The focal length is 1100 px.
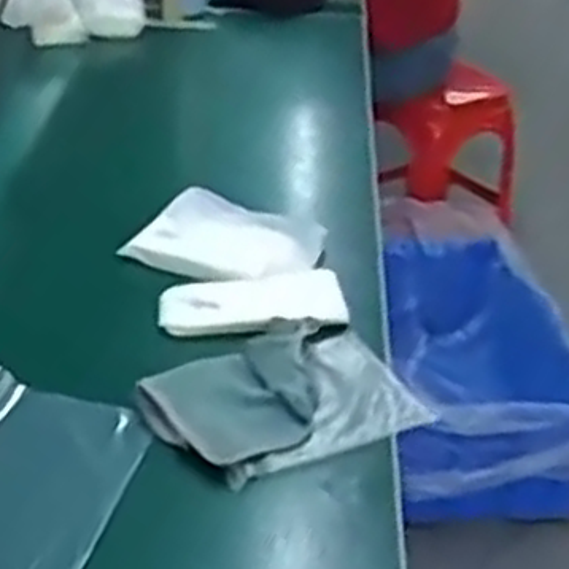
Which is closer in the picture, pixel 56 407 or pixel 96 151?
pixel 56 407

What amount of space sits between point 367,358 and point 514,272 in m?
1.261

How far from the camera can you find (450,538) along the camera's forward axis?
6.560 ft

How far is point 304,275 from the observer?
1.153 m

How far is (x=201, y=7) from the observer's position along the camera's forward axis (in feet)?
6.154

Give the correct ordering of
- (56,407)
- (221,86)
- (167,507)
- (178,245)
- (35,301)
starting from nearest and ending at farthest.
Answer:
(167,507) < (56,407) < (178,245) < (35,301) < (221,86)

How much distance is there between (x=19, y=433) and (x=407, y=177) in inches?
75.35

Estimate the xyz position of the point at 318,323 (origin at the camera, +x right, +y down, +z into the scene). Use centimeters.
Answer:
(3.4, 3.9, 111.3)

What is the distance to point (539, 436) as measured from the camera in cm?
189.3

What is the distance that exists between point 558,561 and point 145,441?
4.278 ft

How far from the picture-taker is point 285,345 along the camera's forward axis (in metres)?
1.059

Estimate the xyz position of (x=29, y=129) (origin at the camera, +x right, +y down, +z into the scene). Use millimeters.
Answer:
(-436, -265, 1853)

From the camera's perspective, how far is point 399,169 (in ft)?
8.887

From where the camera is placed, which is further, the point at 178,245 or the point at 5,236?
the point at 5,236

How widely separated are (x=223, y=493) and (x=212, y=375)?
14.6cm

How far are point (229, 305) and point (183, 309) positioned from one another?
0.047 meters

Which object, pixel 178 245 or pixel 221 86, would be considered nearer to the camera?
pixel 178 245

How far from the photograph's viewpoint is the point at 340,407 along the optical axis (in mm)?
1018

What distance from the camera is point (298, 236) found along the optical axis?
1.251 meters

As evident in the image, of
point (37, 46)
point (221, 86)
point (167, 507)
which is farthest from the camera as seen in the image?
point (221, 86)

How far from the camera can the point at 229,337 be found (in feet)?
3.554

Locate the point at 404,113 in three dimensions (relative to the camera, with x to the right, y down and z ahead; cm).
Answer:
(26.8, -38.2, 246.4)
